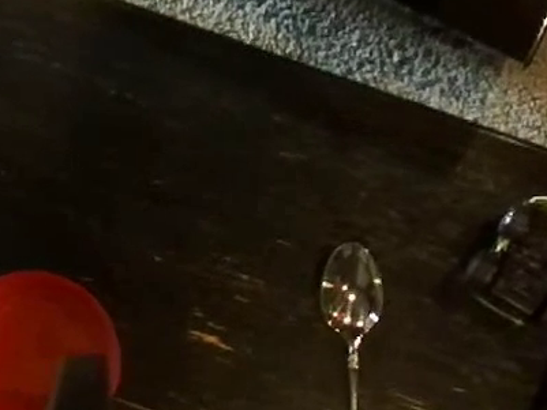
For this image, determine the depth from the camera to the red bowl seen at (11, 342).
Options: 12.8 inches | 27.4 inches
27.4 inches
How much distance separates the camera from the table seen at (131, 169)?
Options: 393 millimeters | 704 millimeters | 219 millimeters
704 millimeters
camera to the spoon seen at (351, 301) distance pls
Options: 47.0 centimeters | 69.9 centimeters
69.9 centimeters
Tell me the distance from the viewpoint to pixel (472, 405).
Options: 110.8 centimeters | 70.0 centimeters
70.0 centimeters
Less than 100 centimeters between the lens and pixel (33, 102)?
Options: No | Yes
Yes
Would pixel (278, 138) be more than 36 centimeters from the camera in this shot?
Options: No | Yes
Yes
